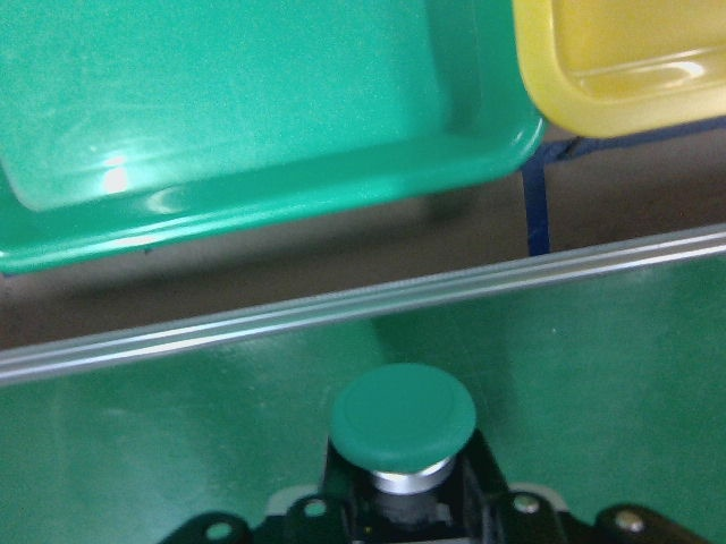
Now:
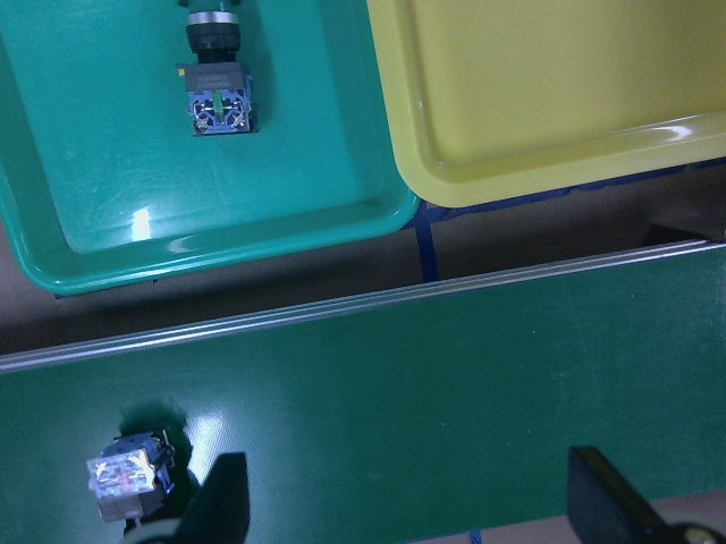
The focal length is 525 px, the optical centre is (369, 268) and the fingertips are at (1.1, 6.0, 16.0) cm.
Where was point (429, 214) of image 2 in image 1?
[544, 152]
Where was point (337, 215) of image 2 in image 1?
[418, 151]
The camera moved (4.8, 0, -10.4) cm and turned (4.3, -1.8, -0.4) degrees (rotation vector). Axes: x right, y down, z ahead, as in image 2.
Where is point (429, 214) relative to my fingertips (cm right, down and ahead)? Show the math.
Same point in image 1: (544, 152)
Lens distortion: small
Without the rotation = (544, 152) rotated by (-4.3, 1.8, 0.4) degrees = (561, 193)
Disparity in x = 561 - 429 = 132 px
Pixels from centre = 561 - 369 = 192 px
Depth = (focal length * move right - pixels from centre * move ahead) / disparity = (525 * 4.8 - 192 * (-10.4)) / 132 = (2520 - (-1996.8)) / 132 = 4516.8 / 132 = 34.2 cm
Right of the camera = (x - centre x) * depth / focal length = (429 - 369) * 34.2 / 525 = 3.9 cm
Down from the camera = (y - centre y) * depth / focal length = (214 - 268) * 34.2 / 525 = -3.5 cm
Offset = (right, down, depth) - fingertips = (3.9, -3.5, 34.2) - (1.1, 6.0, 16.0) = (2.8, -9.5, 18.2) cm
Would the fingertips close on that exact spot? no
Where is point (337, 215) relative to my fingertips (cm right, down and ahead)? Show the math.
Same point in image 1: (418, 151)
Lens distortion: small
Without the rotation = (418, 151) rotated by (-4.3, 1.8, 0.4) degrees = (435, 192)
Disparity in x = 435 - 337 = 98 px
Pixels from centre = 435 - 369 = 66 px
Depth = (focal length * move right - pixels from centre * move ahead) / disparity = (525 * 4.8 - 66 * (-10.4)) / 98 = (2520 - (-686.4)) / 98 = 3206.4 / 98 = 32.7 cm
Right of the camera = (x - centre x) * depth / focal length = (337 - 369) * 32.7 / 525 = -2.0 cm
Down from the camera = (y - centre y) * depth / focal length = (215 - 268) * 32.7 / 525 = -3.3 cm
Offset = (right, down, depth) - fingertips = (-2.0, -3.3, 32.7) - (1.1, 6.0, 16.0) = (-3.1, -9.3, 16.7) cm
Would the fingertips close on that exact spot? no
